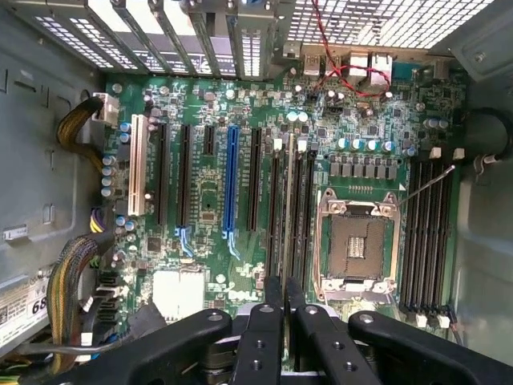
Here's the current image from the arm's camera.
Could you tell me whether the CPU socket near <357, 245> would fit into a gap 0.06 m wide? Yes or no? No.
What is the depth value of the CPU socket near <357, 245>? Looks like 0.283 m.
